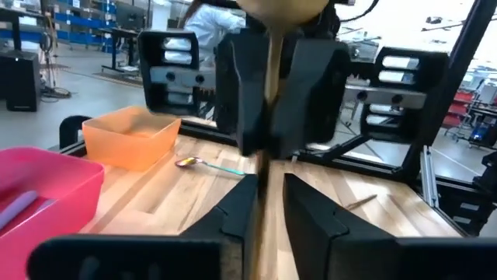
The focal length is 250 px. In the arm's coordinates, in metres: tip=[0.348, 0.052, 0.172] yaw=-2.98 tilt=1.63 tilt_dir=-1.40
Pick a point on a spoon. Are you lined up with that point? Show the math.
Spoon: pixel (190, 160)
Spot straight below the gripper: (273, 186)
Offset right in the image ≈ -0.106 m
Offset up in the image ≈ 0.378 m
Image right, in the arm's axes = (cos(yaw), sin(yaw)) = (cos(-2.98), sin(-2.98)) = (-0.987, -0.161)
Image up, in the arm's axes = (-sin(yaw), cos(yaw)) = (0.161, -0.987)
Move = offset right × image right + offset up × image up = -0.106 × (-0.987, -0.161) + 0.378 × (0.161, -0.987) = (0.165, -0.356) m
New position = tip + move = (0.348, 0.052) + (0.165, -0.356) = (0.513, -0.304) m
Distance to move = √(0.165² + (-0.356)²) = 0.392 m
Lined up (within 0.02 m)? 0.392 ≥ 0.02, so no
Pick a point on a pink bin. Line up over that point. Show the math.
Pink bin: pixel (64, 177)
Spot straight below the gripper: (273, 186)
Offset right in the image ≈ -0.236 m
Offset up in the image ≈ 0.204 m
Image right, in the arm's axes = (cos(yaw), sin(yaw)) = (cos(-2.98), sin(-2.98)) = (-0.987, -0.161)
Image up, in the arm's axes = (-sin(yaw), cos(yaw)) = (0.161, -0.987)
Move = offset right × image right + offset up × image up = -0.236 × (-0.987, -0.161) + 0.204 × (0.161, -0.987) = (0.266, -0.163) m
New position = tip + move = (0.348, 0.052) + (0.266, -0.163) = (0.614, -0.111) m
Distance to move = √(0.266² + (-0.163)²) = 0.312 m
Lined up before the move (within 0.02 m)? 0.312 ≥ 0.02, so no
